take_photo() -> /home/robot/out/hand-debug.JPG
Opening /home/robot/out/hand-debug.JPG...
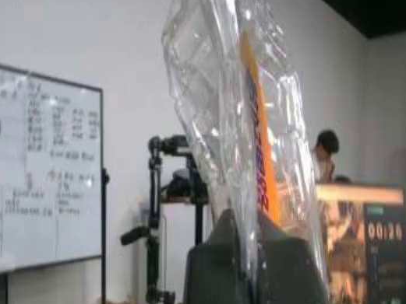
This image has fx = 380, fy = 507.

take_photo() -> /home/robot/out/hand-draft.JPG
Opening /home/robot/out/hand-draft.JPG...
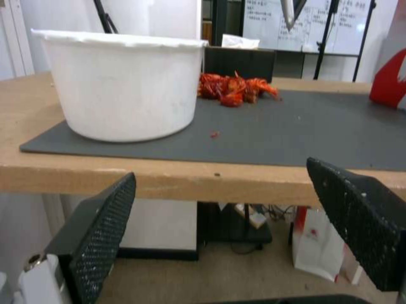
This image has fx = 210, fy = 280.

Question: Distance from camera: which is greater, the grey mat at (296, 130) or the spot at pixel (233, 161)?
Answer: grey mat at (296, 130)

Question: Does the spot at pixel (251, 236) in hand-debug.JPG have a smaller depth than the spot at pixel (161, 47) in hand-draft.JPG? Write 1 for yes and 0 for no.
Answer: 1

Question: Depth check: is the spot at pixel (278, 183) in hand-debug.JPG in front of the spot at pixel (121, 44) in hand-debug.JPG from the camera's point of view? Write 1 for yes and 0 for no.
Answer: 1

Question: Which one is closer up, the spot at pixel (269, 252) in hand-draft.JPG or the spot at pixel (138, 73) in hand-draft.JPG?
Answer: spot at pixel (138, 73) in hand-draft.JPG

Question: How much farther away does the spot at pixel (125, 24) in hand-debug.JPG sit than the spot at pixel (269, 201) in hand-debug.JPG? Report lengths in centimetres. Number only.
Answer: 231.8

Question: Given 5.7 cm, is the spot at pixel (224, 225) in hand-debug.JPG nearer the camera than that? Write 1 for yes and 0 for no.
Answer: 0

